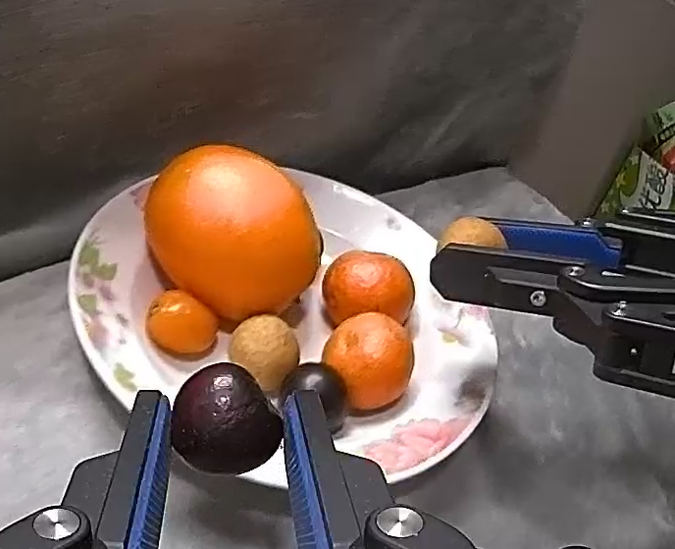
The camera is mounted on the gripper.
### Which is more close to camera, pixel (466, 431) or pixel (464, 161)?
Pixel (466, 431).

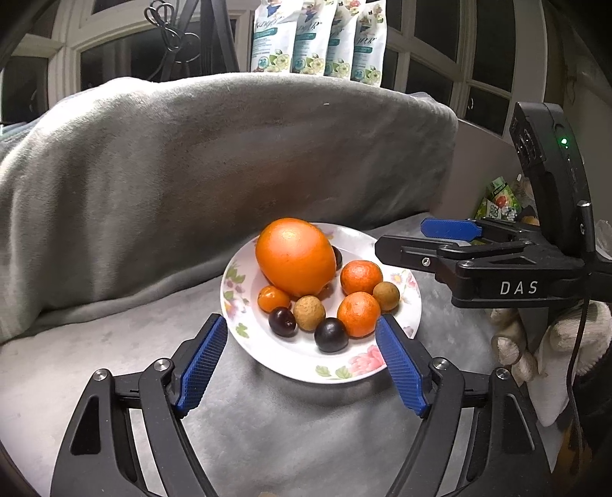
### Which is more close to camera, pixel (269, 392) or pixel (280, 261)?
Pixel (269, 392).

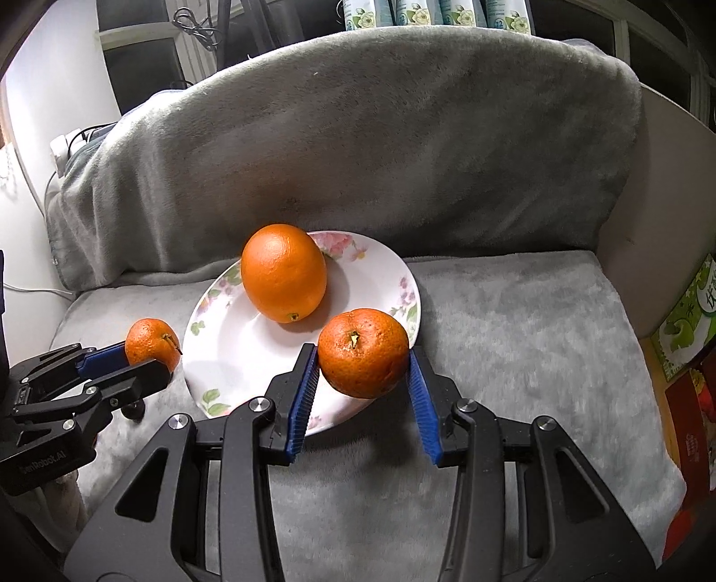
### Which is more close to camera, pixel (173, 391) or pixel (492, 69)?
Pixel (492, 69).

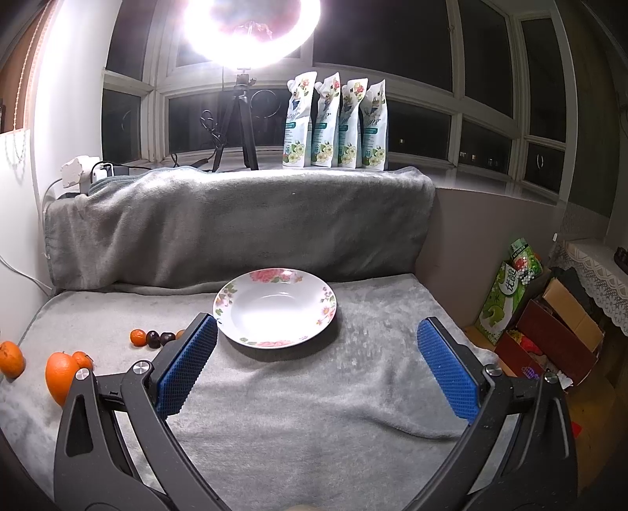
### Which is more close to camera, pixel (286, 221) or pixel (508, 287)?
Pixel (286, 221).

